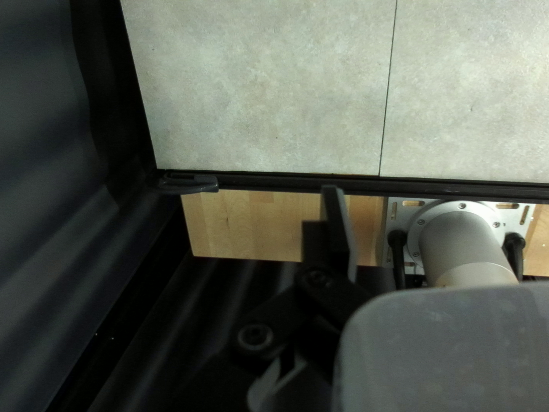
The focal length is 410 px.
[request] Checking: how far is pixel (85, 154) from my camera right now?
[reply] 26.2 inches.
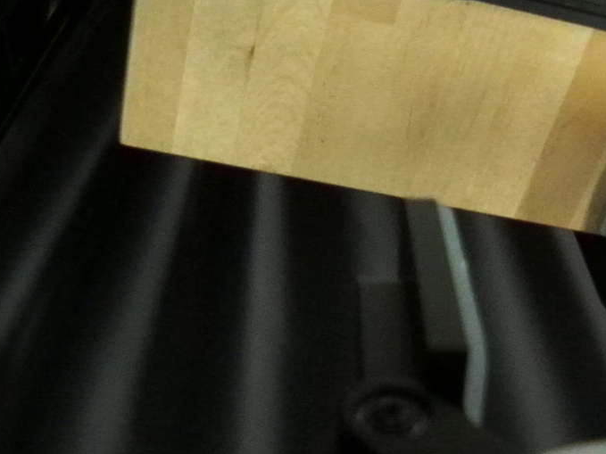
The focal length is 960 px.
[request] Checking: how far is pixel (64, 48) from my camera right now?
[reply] 43.9 inches.
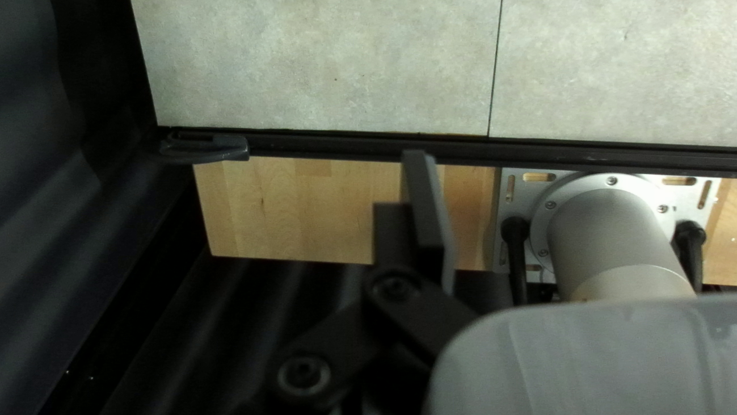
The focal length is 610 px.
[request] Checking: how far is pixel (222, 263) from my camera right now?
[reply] 38.6 inches.
